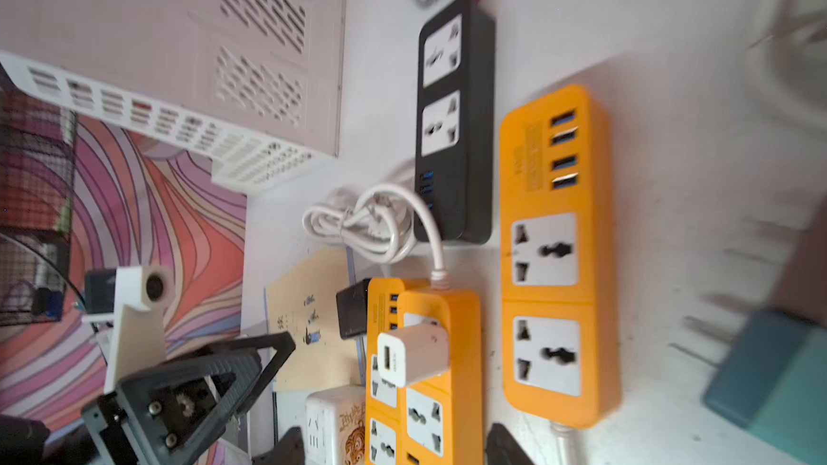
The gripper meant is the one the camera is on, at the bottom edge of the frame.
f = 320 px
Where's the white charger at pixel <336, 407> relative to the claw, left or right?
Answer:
The answer is left.
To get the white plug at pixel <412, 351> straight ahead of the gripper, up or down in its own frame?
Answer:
To aim directly at the white plug at pixel <412, 351>, the end effector must shift, in its own frame, down.
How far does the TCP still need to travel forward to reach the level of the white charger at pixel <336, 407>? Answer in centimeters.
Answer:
That'd be 12.7 centimeters.
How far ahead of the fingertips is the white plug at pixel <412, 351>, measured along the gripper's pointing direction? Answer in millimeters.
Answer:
79 millimeters or so.
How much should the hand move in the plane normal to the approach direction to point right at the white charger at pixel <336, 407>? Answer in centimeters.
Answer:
You'd move 5.3 centimeters to the left and 13.6 centimeters down.
